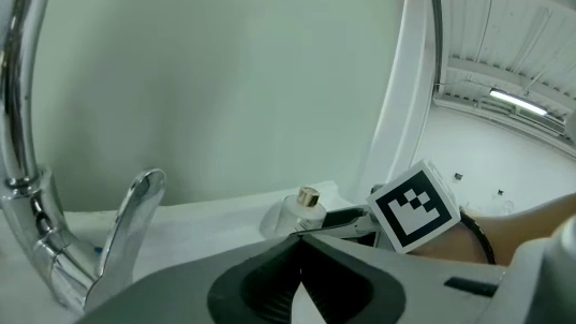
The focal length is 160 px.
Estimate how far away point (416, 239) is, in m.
0.116
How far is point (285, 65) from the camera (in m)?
0.375
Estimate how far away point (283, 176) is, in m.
0.504
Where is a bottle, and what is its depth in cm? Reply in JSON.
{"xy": [303, 211], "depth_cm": 21.9}
